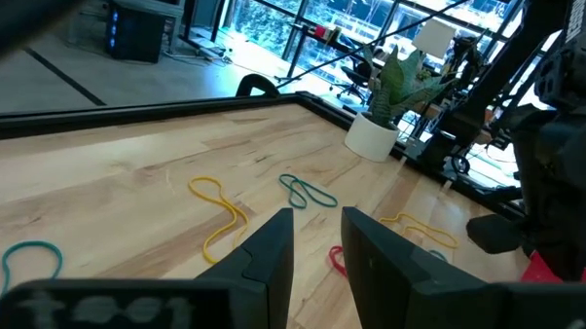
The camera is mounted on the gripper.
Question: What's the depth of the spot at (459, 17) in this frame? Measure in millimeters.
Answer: 3491

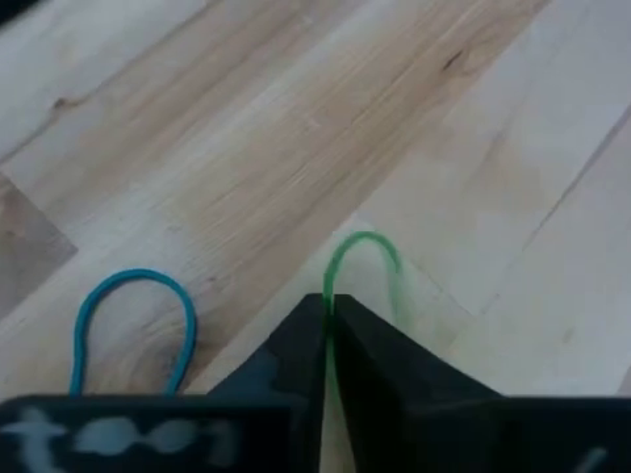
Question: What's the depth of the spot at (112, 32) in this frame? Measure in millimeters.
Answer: 121

